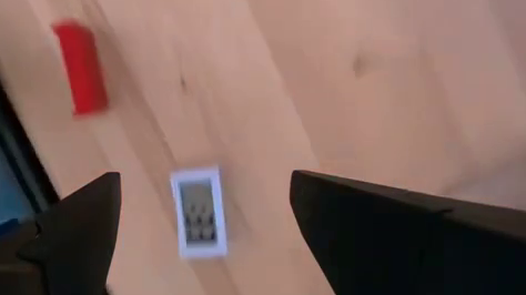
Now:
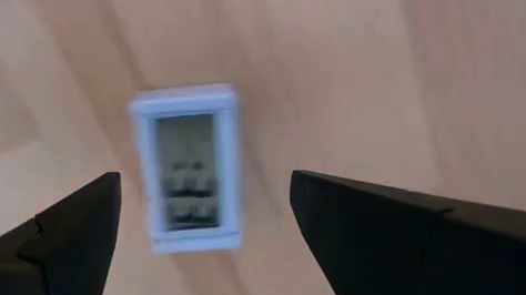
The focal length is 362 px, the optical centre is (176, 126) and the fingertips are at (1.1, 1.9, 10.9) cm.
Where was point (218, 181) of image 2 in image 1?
[213, 215]
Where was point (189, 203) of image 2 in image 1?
[198, 229]
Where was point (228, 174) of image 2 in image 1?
[218, 212]
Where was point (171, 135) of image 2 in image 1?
[189, 193]
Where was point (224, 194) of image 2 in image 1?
[217, 223]
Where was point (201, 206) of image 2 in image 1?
[205, 230]
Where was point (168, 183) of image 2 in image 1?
[188, 218]
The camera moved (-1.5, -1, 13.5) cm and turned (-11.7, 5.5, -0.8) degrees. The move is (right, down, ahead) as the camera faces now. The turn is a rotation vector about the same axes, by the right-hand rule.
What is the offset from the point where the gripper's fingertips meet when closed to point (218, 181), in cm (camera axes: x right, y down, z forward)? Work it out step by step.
In image 1: (213, 215)
Lens distortion: small
Corrected for the turn = (213, 215) rotated by (11.7, -5.5, 0.8) degrees = (177, 139)
Disparity in y = 139 - 181 = -42 px
Pixels from centre = 139 - 126 = 13 px
Depth = (focal length * move down - pixels from centre * move ahead) / disparity = (362 * (-1) - 13 * 13.5) / (-42) = (-362 - 175.5) / (-42) = -537.5 / (-42) = 12.8 cm
Right of the camera = (x - centre x) * depth / focal length = (218 - 176) * 12.8 / 362 = 1.5 cm
Down from the camera = (y - centre y) * depth / focal length = (181 - 126) * 12.8 / 362 = 1.9 cm
Offset = (right, down, depth) - fingertips = (1.5, 1.9, 12.8) - (1.1, 1.9, 10.9) = (0.4, 0.0, 1.9) cm
If I closed now, would that point be between the fingertips? no
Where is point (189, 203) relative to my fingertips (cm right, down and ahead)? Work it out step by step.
In image 1: (198, 229)
Lens distortion: small
Corrected for the turn = (198, 229) rotated by (11.7, -5.5, 0.8) degrees = (162, 152)
Disparity in y = 152 - 203 = -51 px
Pixels from centre = 152 - 126 = 26 px
Depth = (focal length * move down - pixels from centre * move ahead) / disparity = (362 * (-1) - 26 * 13.5) / (-51) = (-362 - 351) / (-51) = -713 / (-51) = 14.0 cm
Right of the camera = (x - centre x) * depth / focal length = (189 - 176) * 14.0 / 362 = 0.5 cm
Down from the camera = (y - centre y) * depth / focal length = (203 - 126) * 14.0 / 362 = 3.0 cm
Offset = (right, down, depth) - fingertips = (0.5, 3.0, 14.0) - (1.1, 1.9, 10.9) = (-0.6, 1.1, 3.1) cm
If I closed now, would that point be between the fingertips? no
